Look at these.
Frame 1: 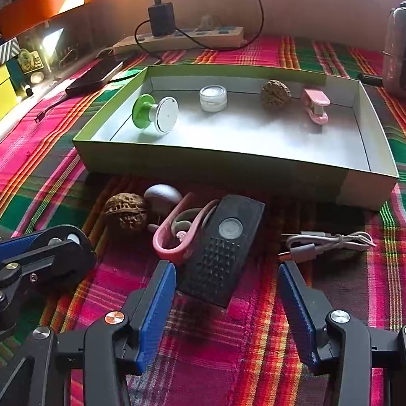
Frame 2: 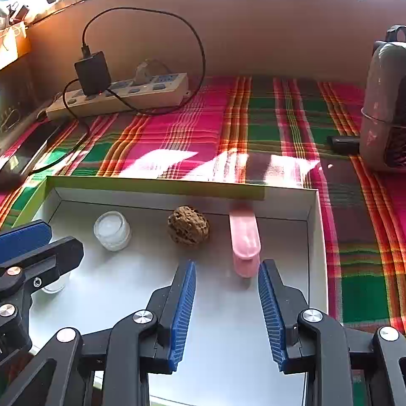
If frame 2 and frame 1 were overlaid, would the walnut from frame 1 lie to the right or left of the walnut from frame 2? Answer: Left
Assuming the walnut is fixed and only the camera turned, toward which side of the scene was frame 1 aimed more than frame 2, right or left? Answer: Right
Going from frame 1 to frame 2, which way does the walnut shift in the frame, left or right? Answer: Right
